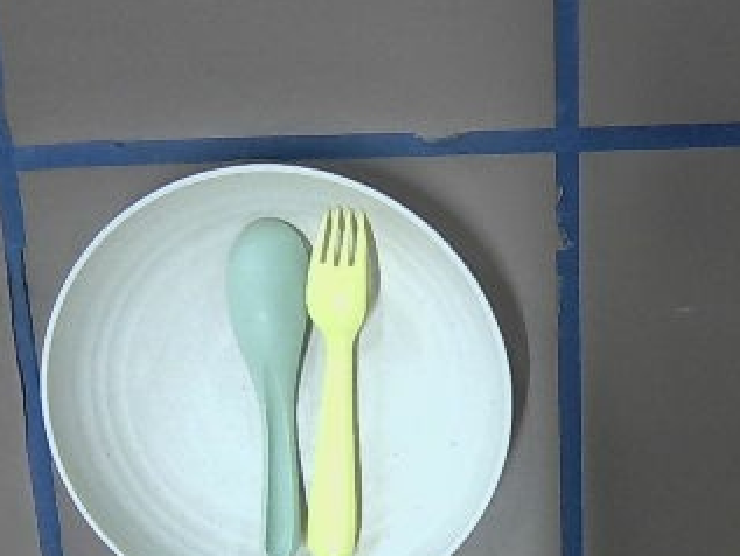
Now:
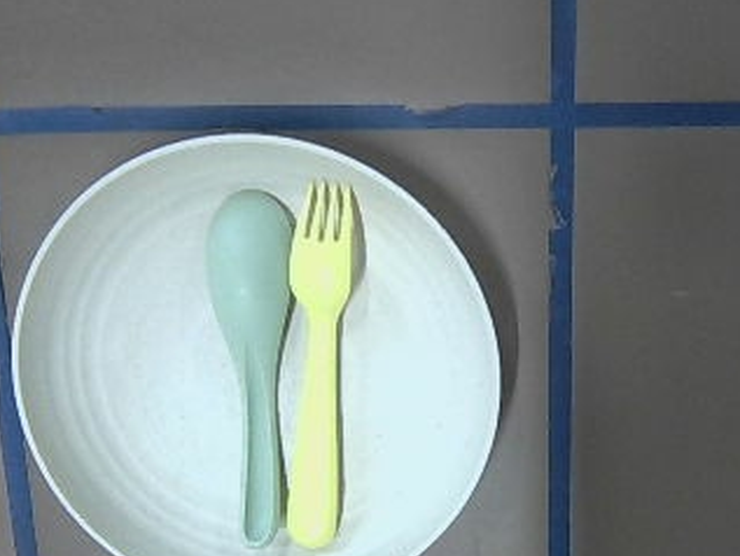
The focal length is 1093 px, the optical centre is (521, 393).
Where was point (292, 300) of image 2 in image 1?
[310, 323]
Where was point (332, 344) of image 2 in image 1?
[349, 365]
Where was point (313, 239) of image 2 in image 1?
[329, 264]
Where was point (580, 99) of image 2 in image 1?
[584, 123]
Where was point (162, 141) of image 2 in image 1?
[182, 173]
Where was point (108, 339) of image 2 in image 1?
[132, 365]
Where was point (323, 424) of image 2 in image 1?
[341, 443]
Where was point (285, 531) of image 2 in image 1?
[306, 548]
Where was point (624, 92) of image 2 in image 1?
[626, 116]
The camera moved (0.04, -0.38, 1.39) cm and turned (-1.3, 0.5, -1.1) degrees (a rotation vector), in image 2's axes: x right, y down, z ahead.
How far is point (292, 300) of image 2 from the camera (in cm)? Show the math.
In image 1: (310, 323)
Lens distortion: small
With the camera's turn undone = (310, 323) rotated by (1.3, -0.5, 1.1) degrees = (301, 294)
Shift in x = 301 - 292 = 9 px, too small to triangulate
Depth by eye: about 46.0 cm
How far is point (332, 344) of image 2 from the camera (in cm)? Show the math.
In image 1: (349, 365)
Lens distortion: small
With the camera's turn undone = (349, 365) rotated by (1.3, -0.5, 1.1) degrees = (340, 337)
Shift in x = 340 - 332 = 8 px, too small to triangulate
Depth by eye: about 45.6 cm
